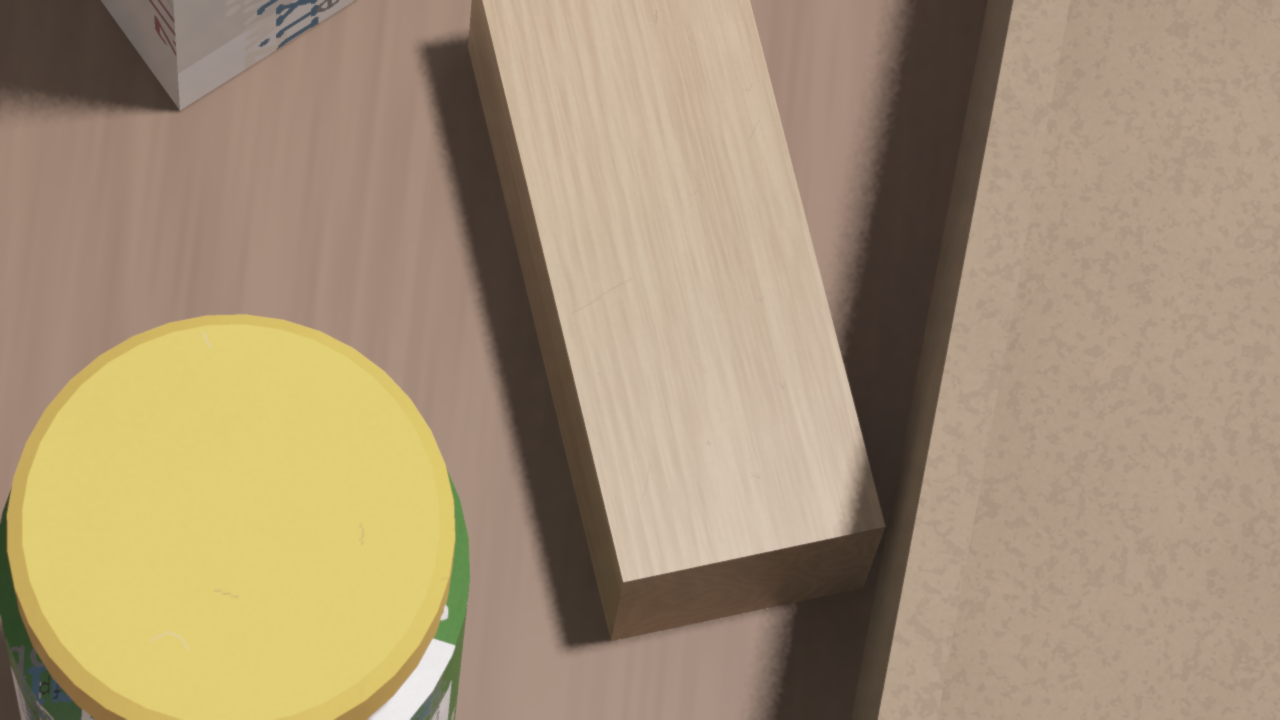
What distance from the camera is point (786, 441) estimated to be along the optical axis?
79.6cm

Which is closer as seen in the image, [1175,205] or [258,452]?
[258,452]

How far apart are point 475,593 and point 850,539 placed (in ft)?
0.205

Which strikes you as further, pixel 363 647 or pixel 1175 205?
pixel 1175 205

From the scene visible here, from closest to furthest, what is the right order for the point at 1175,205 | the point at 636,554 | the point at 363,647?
1. the point at 363,647
2. the point at 636,554
3. the point at 1175,205

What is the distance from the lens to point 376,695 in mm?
683

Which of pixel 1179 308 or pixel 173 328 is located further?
pixel 1179 308

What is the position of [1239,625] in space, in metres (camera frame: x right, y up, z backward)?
(0.092, -0.041, -0.824)

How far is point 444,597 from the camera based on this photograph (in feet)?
2.262

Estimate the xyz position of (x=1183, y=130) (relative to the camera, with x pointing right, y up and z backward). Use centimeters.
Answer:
(8.6, 3.6, -84.8)

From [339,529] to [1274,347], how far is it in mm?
207

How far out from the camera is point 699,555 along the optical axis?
0.790 metres

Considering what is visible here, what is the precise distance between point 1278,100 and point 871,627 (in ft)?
0.364

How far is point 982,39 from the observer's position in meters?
0.847

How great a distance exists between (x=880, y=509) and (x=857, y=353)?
0.049m

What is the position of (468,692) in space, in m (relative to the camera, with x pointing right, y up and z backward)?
(-0.026, -0.050, -0.816)

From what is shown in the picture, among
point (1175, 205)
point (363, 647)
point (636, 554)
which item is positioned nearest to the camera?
point (363, 647)

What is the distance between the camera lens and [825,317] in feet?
2.634

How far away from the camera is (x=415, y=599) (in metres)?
0.683

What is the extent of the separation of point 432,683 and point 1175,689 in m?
0.162

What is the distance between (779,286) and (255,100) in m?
0.095

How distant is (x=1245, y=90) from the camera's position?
2.792 ft

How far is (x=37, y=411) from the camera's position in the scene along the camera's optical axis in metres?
0.826
